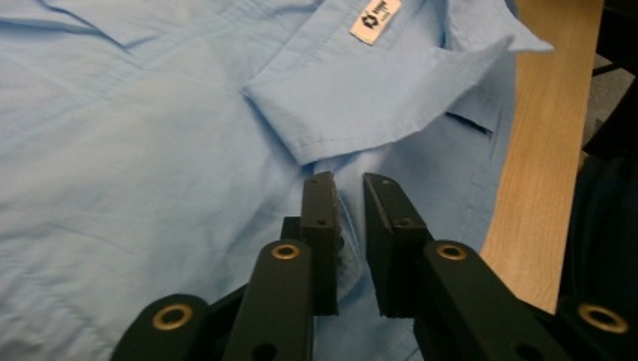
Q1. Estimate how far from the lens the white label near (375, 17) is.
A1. 14.3 cm

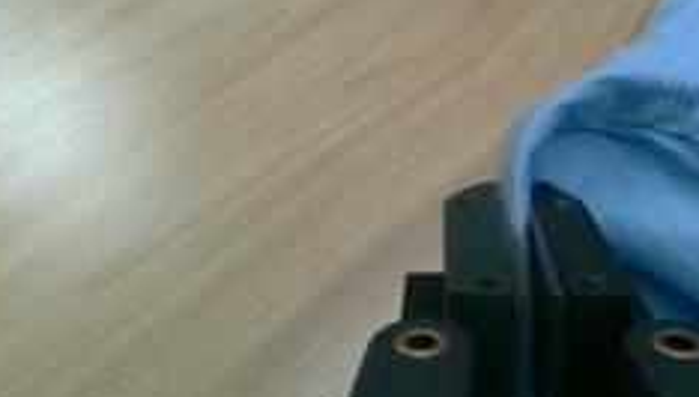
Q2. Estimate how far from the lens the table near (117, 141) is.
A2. 25.2 cm

